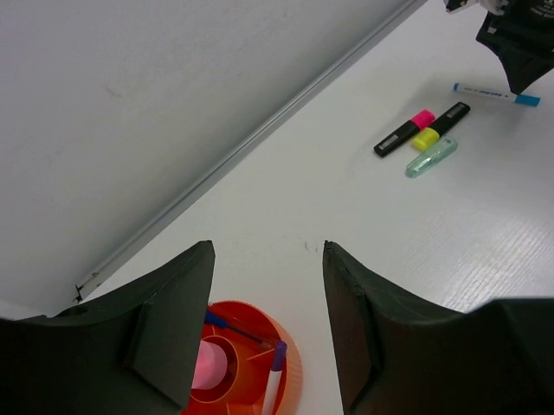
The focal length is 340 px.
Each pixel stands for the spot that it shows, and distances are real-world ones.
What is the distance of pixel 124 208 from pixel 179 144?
0.506 feet

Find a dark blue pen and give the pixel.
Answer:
(232, 327)

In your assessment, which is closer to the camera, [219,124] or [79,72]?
[79,72]

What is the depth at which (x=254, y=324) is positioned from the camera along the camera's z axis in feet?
1.308

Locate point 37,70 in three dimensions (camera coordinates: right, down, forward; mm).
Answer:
(-304, -173, 421)

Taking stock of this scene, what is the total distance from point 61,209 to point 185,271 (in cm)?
53.7

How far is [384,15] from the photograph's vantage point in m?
0.733

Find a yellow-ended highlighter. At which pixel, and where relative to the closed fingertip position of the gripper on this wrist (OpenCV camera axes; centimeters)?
[440, 125], offset (25.2, -14.5, 36.9)

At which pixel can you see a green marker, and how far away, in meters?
(431, 156), 0.499 meters

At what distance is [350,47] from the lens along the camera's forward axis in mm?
723

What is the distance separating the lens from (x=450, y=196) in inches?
18.63

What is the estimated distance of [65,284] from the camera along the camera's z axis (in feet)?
2.055

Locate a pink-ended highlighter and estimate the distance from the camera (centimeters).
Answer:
(404, 132), 53.0 centimeters

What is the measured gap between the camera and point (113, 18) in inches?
17.28

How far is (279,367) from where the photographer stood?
1.122 ft

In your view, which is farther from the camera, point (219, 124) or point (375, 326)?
point (219, 124)

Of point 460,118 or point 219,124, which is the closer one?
point 460,118

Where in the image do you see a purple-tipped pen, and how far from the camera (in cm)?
(275, 376), 34.3 cm

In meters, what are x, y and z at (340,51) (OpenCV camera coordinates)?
(0.128, -0.334, 0.718)

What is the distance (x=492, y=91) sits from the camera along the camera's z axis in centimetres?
53.6

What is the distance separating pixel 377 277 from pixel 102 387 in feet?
0.245

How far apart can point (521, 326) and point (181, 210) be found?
0.630 meters
